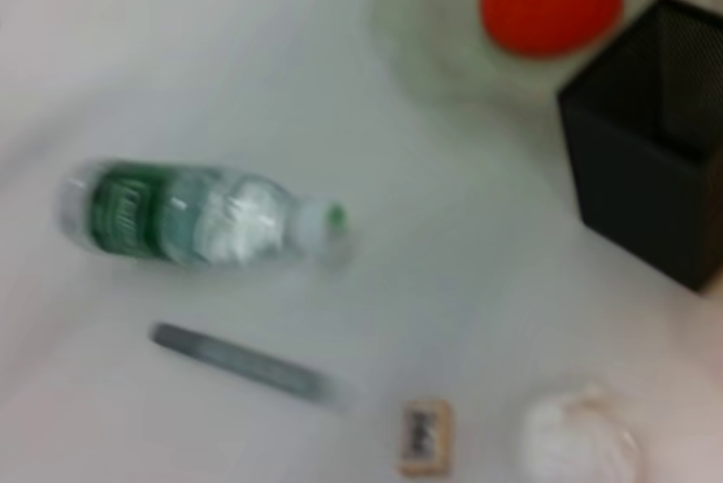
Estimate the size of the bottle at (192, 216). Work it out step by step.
Real size ≈ 17.2 cm
Edge pixels: (58, 208), (346, 226)
Size in the image = √((346 - 58)² + (226 - 208)²) = 289 px
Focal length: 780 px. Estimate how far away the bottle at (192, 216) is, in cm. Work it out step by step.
Distance from the camera = focal length · real size / size in the image = 780 · 17.2 / 289 = 46.4 cm
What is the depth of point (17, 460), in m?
0.433
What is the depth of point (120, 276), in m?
0.487
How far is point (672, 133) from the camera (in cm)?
40.1
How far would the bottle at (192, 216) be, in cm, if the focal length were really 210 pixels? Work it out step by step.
Distance from the camera = focal length · real size / size in the image = 210 · 17.2 / 289 = 12.5 cm
